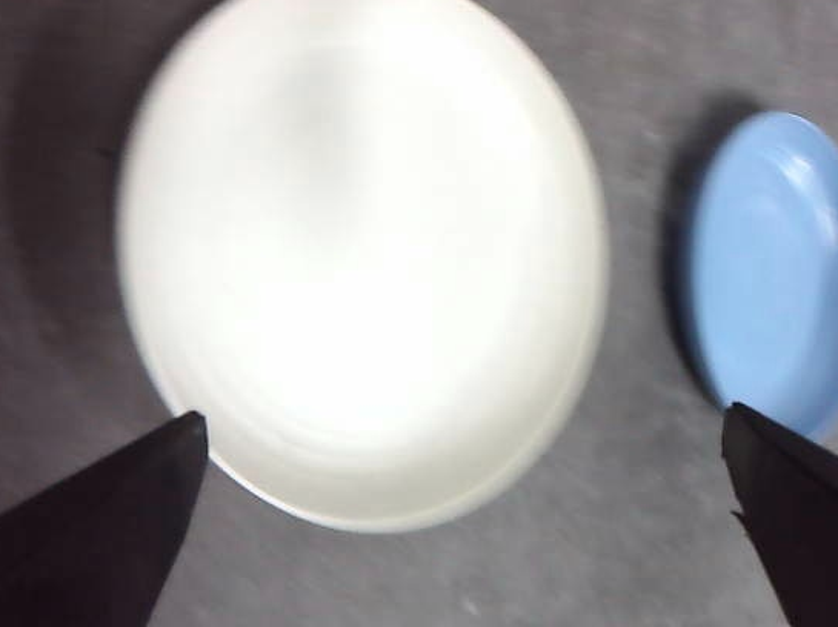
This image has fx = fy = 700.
Measured at the fingertips, my distance to the white plate at (x=362, y=238) is 6.3 in.
Taken left-right from the claw, the blue plate at (x=780, y=272) is located 7.8 in right.
The blue plate at (x=780, y=272) lies ahead of the gripper tips, along the gripper axis, by 12.2 in.
